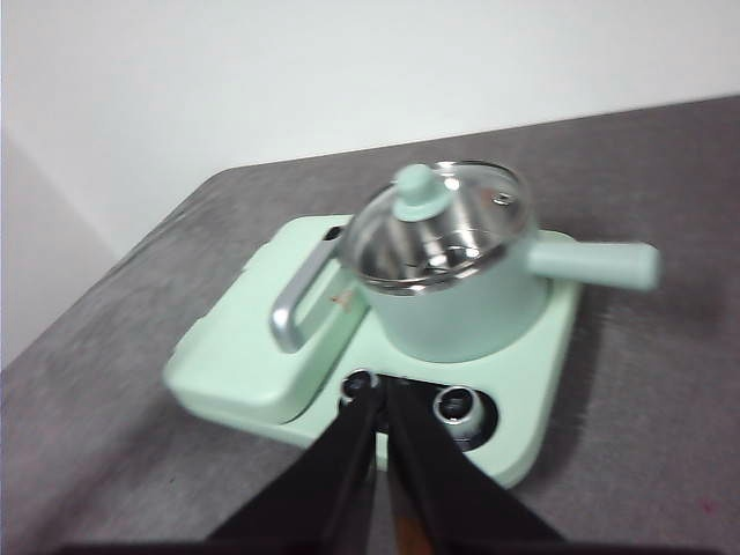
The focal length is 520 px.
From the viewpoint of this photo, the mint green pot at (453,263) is 0.382 meters away.
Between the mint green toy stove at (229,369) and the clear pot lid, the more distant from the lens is the mint green toy stove.
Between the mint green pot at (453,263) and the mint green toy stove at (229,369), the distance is 0.224 meters.
